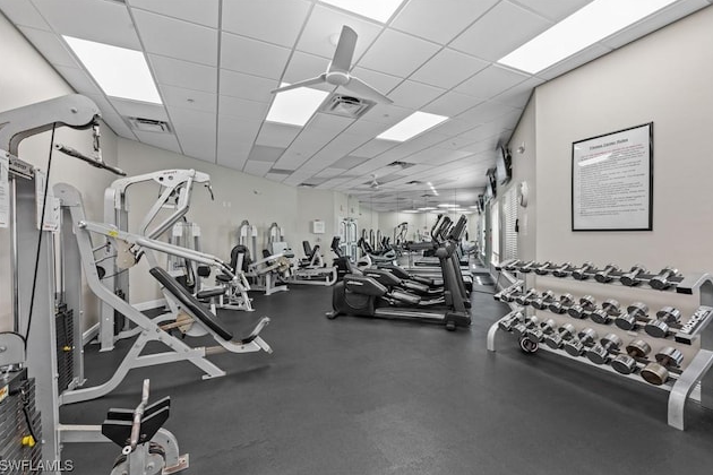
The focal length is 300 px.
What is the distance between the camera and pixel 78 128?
4.60 ft

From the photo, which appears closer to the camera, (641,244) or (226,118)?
(641,244)

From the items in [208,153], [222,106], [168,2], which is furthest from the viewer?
[208,153]

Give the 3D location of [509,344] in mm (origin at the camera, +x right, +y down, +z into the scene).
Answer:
(1648, 1146, 3177)

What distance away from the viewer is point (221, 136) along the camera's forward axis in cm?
454

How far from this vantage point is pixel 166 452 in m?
1.46

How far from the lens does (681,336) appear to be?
1759 mm

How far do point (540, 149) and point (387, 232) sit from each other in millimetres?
11608

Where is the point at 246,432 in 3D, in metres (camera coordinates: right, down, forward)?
(-0.66, 1.17, 1.79)

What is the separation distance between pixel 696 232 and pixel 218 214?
22.3 feet

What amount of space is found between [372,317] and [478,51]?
3360 millimetres

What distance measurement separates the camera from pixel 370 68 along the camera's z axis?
2740mm

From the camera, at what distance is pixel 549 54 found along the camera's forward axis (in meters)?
2.57

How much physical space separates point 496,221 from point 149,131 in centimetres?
750

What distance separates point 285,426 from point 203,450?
1.49 feet

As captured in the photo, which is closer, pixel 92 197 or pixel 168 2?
pixel 168 2

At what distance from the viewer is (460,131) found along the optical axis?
4.43 metres

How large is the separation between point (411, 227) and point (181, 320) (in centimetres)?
1182

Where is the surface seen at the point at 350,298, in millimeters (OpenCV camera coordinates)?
(-89, 882, 4335)

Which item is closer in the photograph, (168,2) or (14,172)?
(14,172)

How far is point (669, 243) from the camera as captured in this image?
2156 mm

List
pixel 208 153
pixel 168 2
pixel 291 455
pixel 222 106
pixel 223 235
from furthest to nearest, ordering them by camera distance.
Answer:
pixel 223 235
pixel 208 153
pixel 222 106
pixel 168 2
pixel 291 455

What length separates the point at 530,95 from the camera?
332 centimetres
